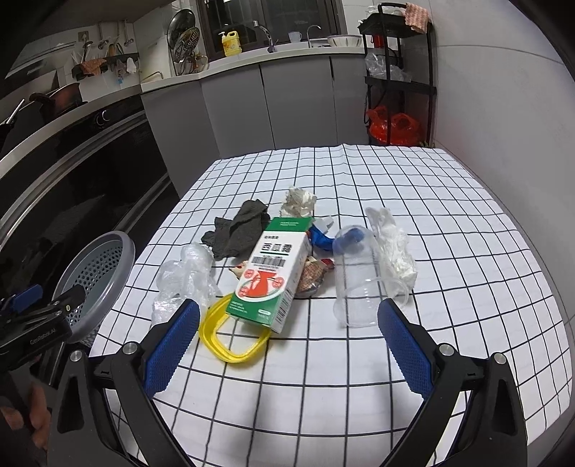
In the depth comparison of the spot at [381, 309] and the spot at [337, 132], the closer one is the spot at [381, 309].
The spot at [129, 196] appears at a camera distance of 593 millimeters.
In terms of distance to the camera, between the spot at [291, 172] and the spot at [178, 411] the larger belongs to the spot at [291, 172].
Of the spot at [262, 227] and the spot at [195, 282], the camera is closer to the spot at [195, 282].
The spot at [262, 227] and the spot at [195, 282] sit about 114 millimeters from each other.
